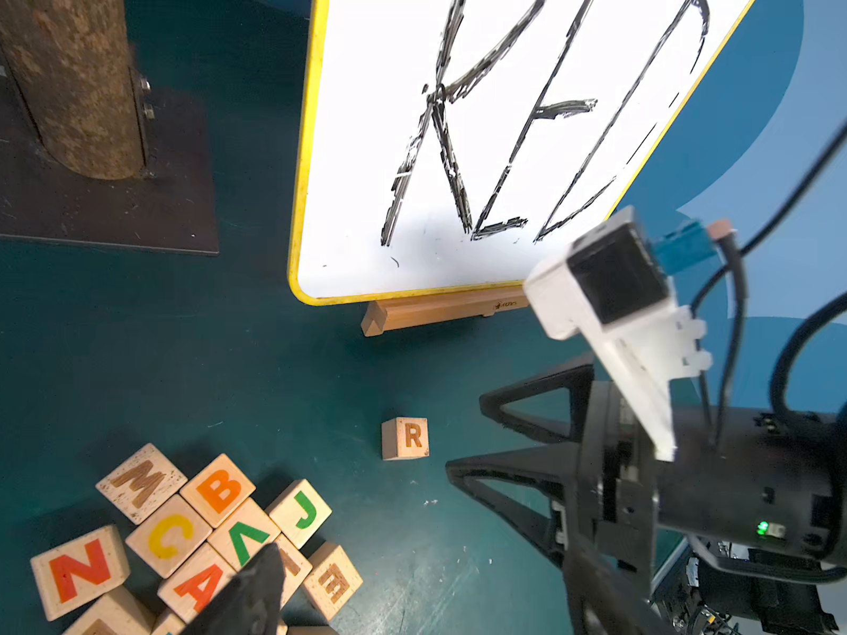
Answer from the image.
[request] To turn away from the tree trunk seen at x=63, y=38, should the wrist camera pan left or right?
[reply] right
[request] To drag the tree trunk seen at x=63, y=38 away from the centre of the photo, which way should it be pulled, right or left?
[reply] left
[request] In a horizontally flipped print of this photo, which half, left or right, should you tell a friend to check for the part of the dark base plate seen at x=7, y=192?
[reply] right
